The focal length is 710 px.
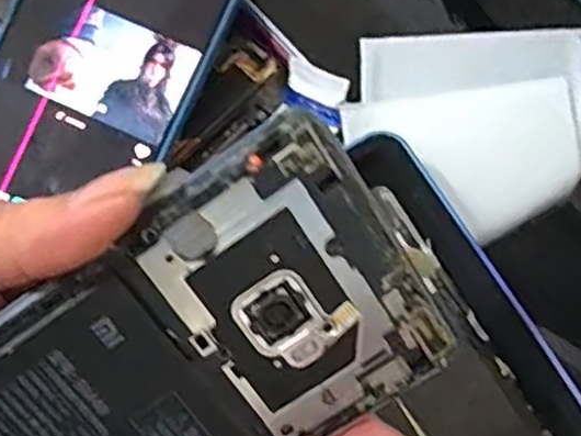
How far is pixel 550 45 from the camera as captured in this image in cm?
28.3

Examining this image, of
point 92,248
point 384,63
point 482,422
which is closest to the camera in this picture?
point 92,248

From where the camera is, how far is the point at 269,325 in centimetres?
17.1

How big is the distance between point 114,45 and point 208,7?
0.131 feet

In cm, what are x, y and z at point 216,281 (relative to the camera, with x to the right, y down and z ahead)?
(-1.7, 1.5, 16.4)

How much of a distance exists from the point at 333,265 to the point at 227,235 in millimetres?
26

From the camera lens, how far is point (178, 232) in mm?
159

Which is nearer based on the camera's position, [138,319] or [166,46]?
[138,319]

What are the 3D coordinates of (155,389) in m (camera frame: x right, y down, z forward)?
(-0.033, 0.042, 0.169)

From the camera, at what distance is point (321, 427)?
0.594 ft

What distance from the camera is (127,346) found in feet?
0.540

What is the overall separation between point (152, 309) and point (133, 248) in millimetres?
16

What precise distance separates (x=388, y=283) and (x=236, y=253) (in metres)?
0.038

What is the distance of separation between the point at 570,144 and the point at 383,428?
14.5 centimetres

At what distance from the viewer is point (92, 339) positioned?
0.533 feet

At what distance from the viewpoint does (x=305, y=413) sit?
179mm

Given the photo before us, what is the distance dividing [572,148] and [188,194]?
173mm

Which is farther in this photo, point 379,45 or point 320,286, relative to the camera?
point 379,45

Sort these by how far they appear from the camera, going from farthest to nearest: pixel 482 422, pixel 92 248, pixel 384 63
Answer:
1. pixel 384 63
2. pixel 482 422
3. pixel 92 248

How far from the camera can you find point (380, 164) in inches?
9.92

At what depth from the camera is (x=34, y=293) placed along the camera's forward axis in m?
0.158

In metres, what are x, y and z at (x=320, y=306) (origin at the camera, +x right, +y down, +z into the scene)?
(0.007, 0.021, 0.172)

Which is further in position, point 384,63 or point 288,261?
point 384,63
